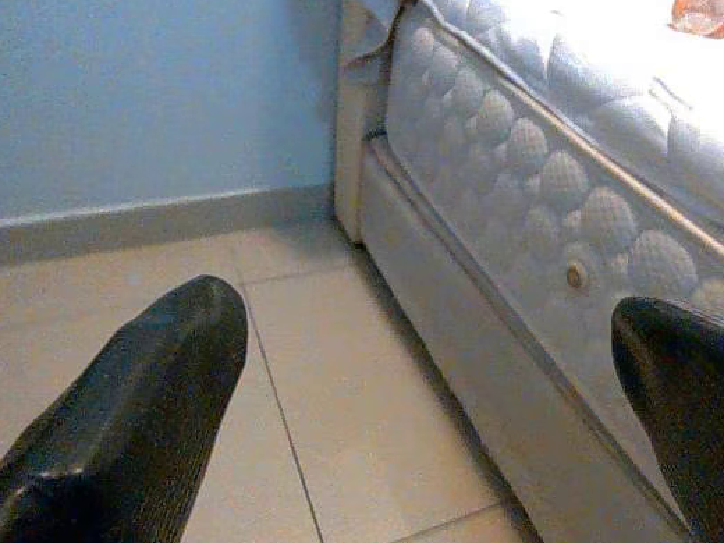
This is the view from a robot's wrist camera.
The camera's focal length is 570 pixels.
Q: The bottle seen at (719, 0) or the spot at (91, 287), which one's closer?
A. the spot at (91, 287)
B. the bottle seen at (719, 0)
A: B.
